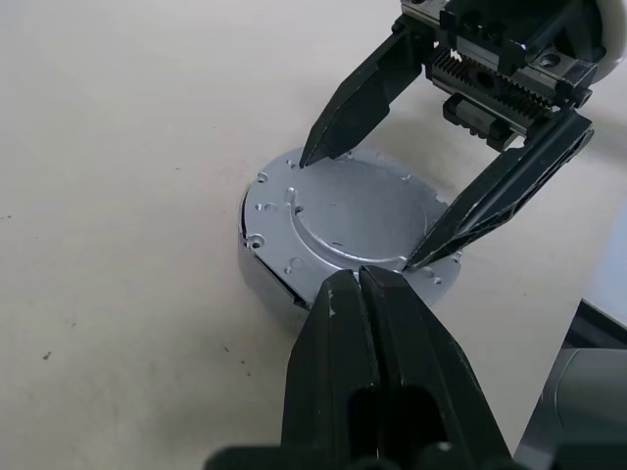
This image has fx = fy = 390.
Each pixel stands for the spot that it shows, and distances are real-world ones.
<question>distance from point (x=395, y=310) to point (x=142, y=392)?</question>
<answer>9.7 centimetres</answer>
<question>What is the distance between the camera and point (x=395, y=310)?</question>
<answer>7.2 centimetres</answer>
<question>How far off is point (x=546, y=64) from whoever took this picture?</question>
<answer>11.8 centimetres</answer>
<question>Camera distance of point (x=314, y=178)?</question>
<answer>15.1 centimetres</answer>
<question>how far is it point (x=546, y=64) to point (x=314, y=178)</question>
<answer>8.4 centimetres</answer>
